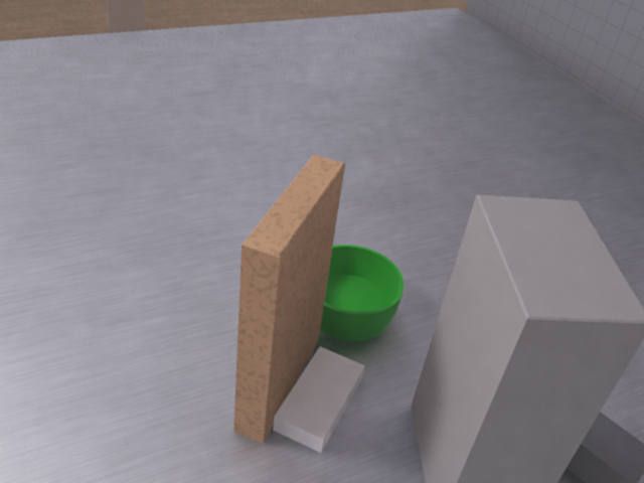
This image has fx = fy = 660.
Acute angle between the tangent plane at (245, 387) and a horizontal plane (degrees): 90
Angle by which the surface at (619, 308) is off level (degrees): 0
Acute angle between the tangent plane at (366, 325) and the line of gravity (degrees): 4
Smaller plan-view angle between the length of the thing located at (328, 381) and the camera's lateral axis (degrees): 65
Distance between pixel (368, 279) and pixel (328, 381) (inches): 4
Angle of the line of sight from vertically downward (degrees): 52
